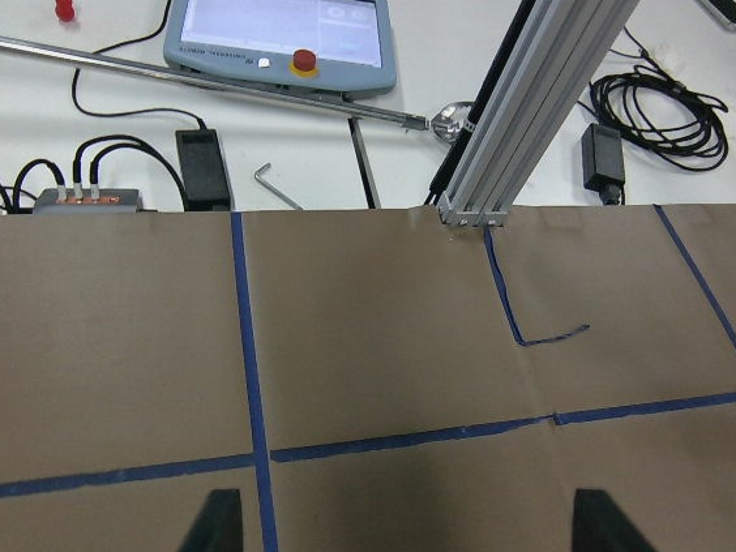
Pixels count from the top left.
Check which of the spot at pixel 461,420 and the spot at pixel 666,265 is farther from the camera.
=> The farther one is the spot at pixel 666,265.
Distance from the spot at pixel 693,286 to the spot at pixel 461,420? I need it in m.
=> Best guess: 0.328m.
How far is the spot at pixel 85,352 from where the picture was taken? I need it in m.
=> Looks like 0.466m.
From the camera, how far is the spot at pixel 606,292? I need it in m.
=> Its depth is about 0.616m.
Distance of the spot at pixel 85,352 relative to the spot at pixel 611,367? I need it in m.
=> It's about 0.459m.
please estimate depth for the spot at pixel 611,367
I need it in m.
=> The spot at pixel 611,367 sits about 0.567m away.
